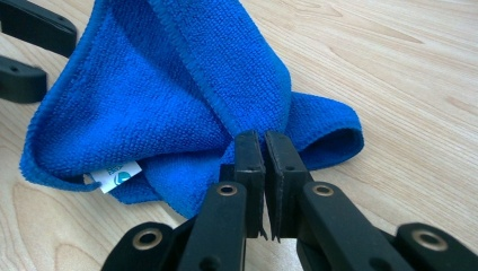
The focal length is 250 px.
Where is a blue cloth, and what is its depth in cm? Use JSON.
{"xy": [173, 81], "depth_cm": 11.5}
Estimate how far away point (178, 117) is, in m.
0.109
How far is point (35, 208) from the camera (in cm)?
14.1
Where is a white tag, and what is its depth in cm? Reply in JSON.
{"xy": [112, 176], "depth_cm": 10.7}
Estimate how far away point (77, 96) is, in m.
0.117
